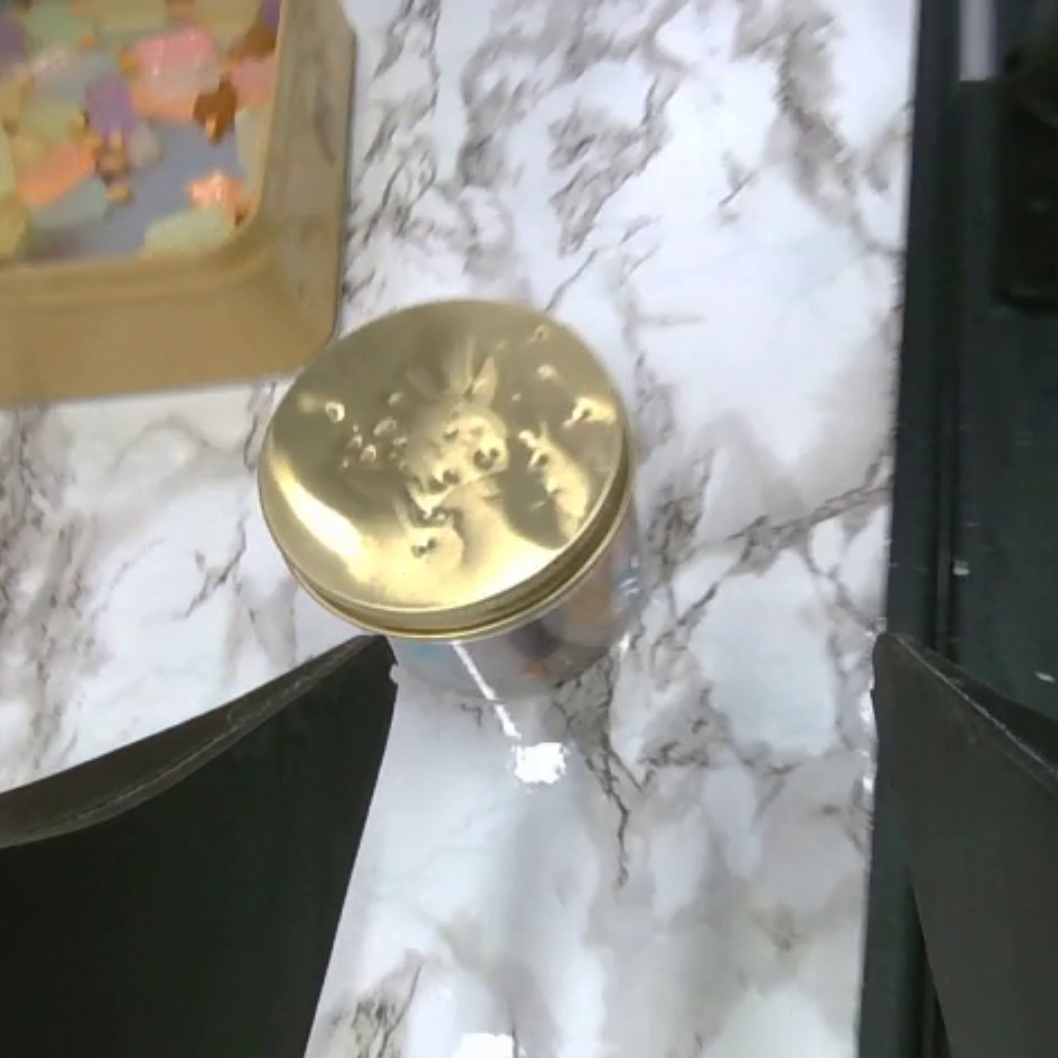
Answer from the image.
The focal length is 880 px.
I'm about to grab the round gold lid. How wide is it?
Roughly 7.9 cm.
